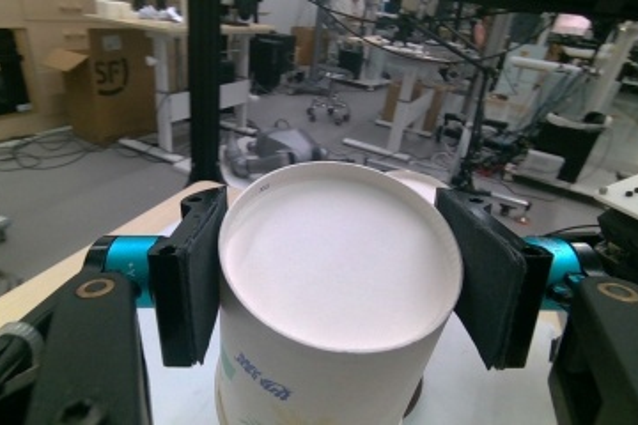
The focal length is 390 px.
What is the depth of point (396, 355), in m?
0.073
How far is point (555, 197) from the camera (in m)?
2.383
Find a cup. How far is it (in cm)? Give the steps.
Pixel: (337, 257)
Edge pixels: (220, 293), (459, 293)
Span in the image = 459 - 220 = 239 px
True span: about 5.1 cm
Depth = focal length * true span / span in the image = 390 * 5.1 / 239 = 8.3 cm
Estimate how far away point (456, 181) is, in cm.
166.6
